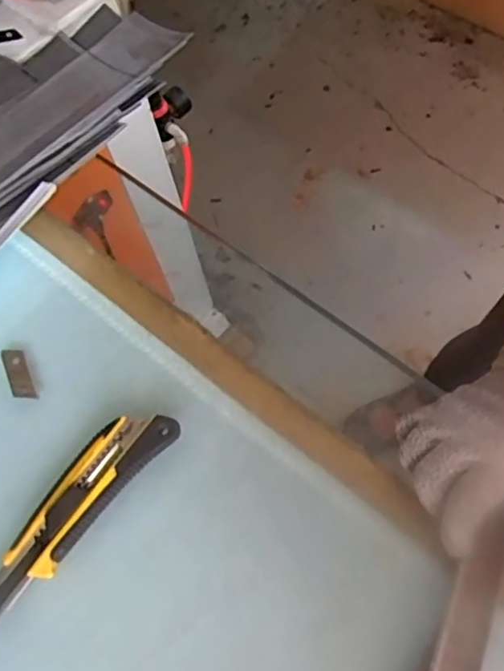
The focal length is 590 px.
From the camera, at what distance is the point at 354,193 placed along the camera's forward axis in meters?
1.480

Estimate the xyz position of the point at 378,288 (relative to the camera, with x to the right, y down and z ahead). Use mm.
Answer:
(295, -111, 1348)

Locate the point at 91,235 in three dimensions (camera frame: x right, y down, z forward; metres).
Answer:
(-0.199, -0.126, 0.754)

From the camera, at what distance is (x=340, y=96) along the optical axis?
162.9 centimetres

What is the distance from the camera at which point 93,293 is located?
1.604ft

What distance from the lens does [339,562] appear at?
38.3 centimetres

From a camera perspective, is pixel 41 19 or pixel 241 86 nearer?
pixel 41 19

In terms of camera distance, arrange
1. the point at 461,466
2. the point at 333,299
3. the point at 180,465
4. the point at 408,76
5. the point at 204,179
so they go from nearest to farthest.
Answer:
the point at 461,466, the point at 180,465, the point at 333,299, the point at 204,179, the point at 408,76

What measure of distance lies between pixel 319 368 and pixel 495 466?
3.094ft

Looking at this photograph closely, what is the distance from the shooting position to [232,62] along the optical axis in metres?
1.681

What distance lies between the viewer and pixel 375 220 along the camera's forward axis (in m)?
1.420

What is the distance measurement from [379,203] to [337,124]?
0.958 ft

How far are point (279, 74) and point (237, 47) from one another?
0.537 ft

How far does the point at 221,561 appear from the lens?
1.285 ft

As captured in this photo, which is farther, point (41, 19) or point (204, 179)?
point (204, 179)

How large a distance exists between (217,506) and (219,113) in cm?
140.8

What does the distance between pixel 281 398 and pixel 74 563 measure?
0.176m

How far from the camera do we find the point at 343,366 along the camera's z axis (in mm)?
1267

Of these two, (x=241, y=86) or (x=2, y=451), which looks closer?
(x=2, y=451)

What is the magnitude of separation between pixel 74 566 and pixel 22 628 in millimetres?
45

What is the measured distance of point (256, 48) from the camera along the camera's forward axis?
5.644 ft

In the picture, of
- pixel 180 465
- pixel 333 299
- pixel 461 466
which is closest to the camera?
pixel 461 466

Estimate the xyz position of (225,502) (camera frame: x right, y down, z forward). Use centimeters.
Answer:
(-1.8, 11.5, 40.9)
